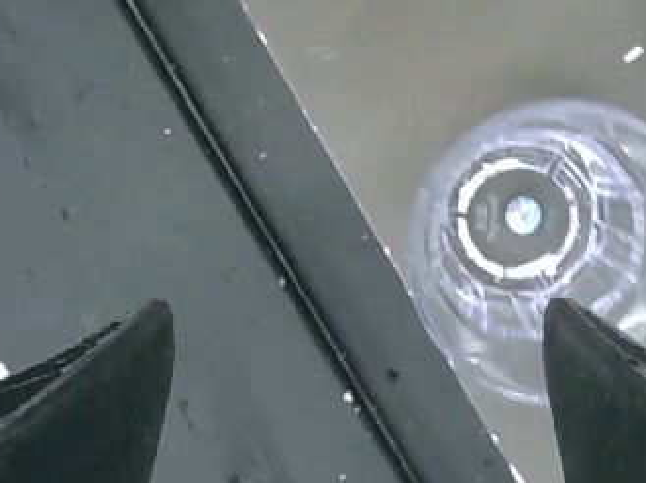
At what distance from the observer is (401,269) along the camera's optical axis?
0.301 m

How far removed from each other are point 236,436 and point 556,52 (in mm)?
194

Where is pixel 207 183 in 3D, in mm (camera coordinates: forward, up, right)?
(301, 23, -44)

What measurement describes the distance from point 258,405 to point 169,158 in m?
0.103

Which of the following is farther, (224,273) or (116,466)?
(224,273)

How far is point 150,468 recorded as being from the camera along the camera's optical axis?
13.8cm

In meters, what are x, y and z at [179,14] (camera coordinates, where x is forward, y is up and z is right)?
(0.304, 0.089, -0.056)

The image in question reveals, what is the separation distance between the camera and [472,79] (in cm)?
28.5

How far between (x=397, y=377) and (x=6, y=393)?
227 millimetres

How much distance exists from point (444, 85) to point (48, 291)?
0.570ft

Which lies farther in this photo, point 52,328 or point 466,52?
point 52,328

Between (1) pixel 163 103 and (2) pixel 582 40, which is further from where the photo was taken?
(1) pixel 163 103

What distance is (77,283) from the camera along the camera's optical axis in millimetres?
308

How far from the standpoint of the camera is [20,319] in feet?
1.024

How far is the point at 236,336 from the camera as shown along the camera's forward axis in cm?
30.7

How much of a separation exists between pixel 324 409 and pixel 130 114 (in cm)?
13.8

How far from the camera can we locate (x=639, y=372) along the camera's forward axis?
102mm

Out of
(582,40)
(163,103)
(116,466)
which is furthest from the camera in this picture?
(163,103)

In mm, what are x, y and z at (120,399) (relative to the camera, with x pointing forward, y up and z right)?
(119, -24, -30)

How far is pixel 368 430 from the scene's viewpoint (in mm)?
309

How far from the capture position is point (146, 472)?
134 millimetres

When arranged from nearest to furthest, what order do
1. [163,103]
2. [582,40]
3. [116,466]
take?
[116,466] < [582,40] < [163,103]

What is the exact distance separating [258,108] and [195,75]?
2.9cm
